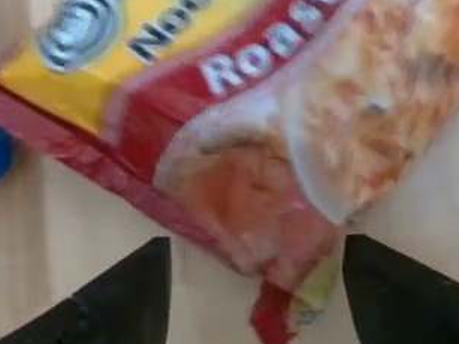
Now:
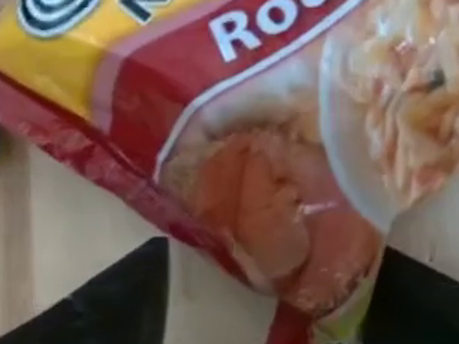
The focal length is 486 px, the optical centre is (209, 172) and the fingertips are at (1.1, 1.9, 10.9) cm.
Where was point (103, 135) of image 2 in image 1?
[113, 149]
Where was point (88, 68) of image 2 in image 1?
[101, 97]
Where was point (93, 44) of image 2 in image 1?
[105, 78]
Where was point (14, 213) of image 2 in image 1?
[31, 216]
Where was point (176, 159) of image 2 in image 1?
[173, 169]
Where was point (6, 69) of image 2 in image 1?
[30, 97]
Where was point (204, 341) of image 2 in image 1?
[200, 317]
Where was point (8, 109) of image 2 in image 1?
[31, 130]
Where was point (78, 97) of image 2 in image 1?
[92, 120]
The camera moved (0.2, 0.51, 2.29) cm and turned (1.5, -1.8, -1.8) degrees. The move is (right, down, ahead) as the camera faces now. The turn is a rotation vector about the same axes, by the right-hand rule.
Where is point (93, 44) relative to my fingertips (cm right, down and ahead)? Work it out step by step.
Same point in image 1: (105, 78)
Lens distortion: small
Without the rotation = (105, 78) rotated by (-1.5, 1.8, 1.8) degrees = (124, 89)
Parallax in y = 89 - 44 = 45 px
Pixels from centre = 89 - 172 = -83 px
Depth = (focal length × move down - pixels from centre × move ahead) / parallax = (486 × 0.51 - (-83) × 2.29) / 45 = (247.86 - (-190.07)) / 45 = 437.93 / 45 = 9.7 cm
Right of the camera = (x - centre x) × depth / focal length = (93 - 209) × 9.7 / 486 = -2.3 cm
Down from the camera = (y - centre y) × depth / focal length = (44 - 172) × 9.7 / 486 = -2.6 cm
Offset = (right, down, depth) - fingertips = (-2.3, -2.6, 9.7) - (1.1, 1.9, 10.9) = (-3.4, -4.5, -1.2) cm
Would the fingertips close on that exact spot? no
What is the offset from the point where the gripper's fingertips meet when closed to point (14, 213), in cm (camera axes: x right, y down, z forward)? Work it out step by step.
Same point in image 1: (31, 216)
Lens distortion: small
Without the rotation = (31, 216) rotated by (-1.5, 1.8, 1.8) degrees = (46, 223)
Parallax in x = 46 - 14 = 32 px
Pixels from centre = 46 - 209 = -163 px
Depth = (focal length × move right - pixels from centre × move ahead) / parallax = (486 × 0.2 - (-163) × 2.29) / 32 = (97.2 - (-373.27)) / 32 = 470.47 / 32 = 14.7 cm
Right of the camera = (x - centre x) × depth / focal length = (14 - 209) × 14.7 / 486 = -5.9 cm
Down from the camera = (y - centre y) × depth / focal length = (213 - 172) × 14.7 / 486 = 1.2 cm
Offset = (right, down, depth) - fingertips = (-5.9, 1.2, 14.7) - (1.1, 1.9, 10.9) = (-7.0, -0.7, 3.8) cm
Would the fingertips close on that exact spot? no
